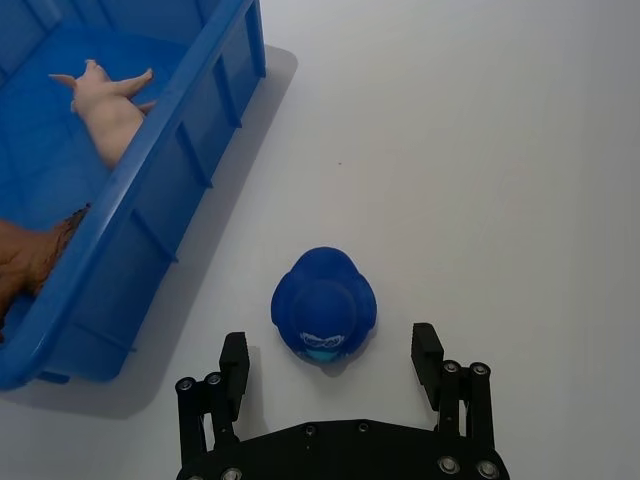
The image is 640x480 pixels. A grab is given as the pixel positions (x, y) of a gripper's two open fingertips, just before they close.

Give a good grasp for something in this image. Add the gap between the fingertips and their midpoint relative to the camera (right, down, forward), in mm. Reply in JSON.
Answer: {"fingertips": [[249, 301], [399, 314]], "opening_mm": 70, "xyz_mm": [3, 31, 183]}

